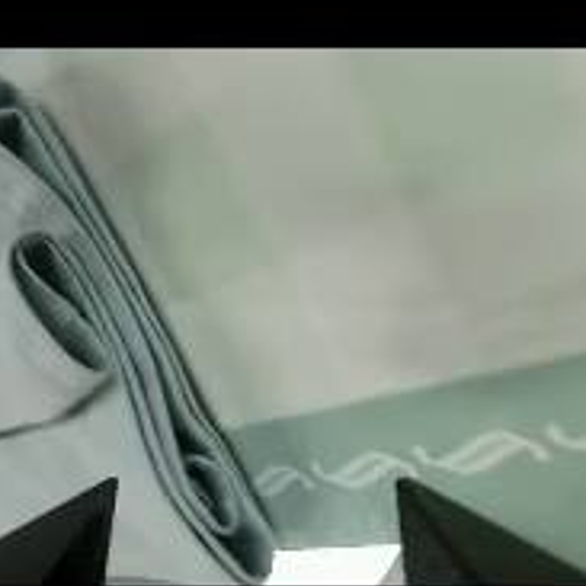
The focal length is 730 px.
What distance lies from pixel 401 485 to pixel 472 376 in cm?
3.5

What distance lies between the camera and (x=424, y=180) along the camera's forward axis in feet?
0.551

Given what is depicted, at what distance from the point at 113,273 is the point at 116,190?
0.027 meters

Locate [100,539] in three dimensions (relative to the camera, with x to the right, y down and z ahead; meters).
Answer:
(-0.047, 0.060, 0.172)

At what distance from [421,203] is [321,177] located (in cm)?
2.5

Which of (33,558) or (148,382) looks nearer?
(33,558)

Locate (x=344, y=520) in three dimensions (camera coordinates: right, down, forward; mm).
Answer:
(16, 72, 227)

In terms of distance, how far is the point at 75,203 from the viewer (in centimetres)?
22.2

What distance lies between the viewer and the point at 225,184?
0.196 m

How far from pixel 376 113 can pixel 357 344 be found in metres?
0.060

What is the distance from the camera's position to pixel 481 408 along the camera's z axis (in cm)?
18.5

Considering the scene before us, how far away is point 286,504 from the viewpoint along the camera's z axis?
23.8 cm

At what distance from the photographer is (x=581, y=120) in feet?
0.487

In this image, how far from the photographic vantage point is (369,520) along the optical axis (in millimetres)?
222

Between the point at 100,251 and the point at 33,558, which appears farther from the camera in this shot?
the point at 100,251

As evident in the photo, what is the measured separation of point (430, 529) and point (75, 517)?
81 millimetres

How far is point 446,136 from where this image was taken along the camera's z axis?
0.530 ft

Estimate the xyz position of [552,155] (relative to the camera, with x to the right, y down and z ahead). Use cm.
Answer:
(5.2, -2.7, 15.3)

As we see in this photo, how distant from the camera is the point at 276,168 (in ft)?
0.608

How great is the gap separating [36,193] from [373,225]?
0.108m
